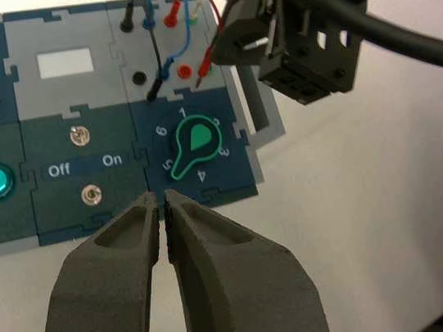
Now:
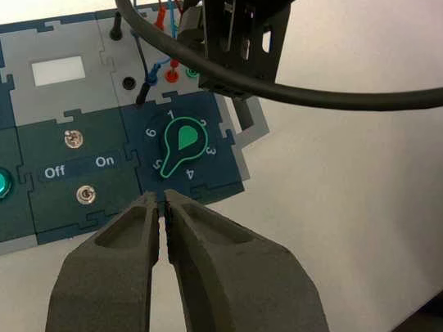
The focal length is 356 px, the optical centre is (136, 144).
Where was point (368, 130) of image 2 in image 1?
[385, 134]
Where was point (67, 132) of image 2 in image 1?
[73, 129]
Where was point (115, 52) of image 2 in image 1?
[125, 45]
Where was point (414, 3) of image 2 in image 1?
[436, 3]
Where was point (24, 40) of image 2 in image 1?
[30, 30]
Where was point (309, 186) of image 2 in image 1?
[322, 191]
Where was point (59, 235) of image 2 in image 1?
[62, 237]
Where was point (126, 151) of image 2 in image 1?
[135, 150]
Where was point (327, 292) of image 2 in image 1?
[339, 301]
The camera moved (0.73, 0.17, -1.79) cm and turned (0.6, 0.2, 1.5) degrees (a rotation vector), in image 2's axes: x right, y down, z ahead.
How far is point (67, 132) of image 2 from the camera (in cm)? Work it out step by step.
In image 1: (73, 129)
Lens distortion: small
With the camera's turn undone = (73, 129) rotated by (-0.6, -0.2, -1.5) degrees = (71, 134)
Shift in x = 71 - 67 = 4 px, too small to triangulate
Estimated depth ≈ 33.6 cm
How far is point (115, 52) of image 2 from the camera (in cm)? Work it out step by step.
In image 1: (125, 45)
Lens distortion: small
With the camera's turn undone = (125, 45) rotated by (-0.6, -0.2, -1.5) degrees = (121, 49)
Shift in x = 121 - 115 = 6 px, too small to triangulate
Estimated depth ≈ 36.4 cm
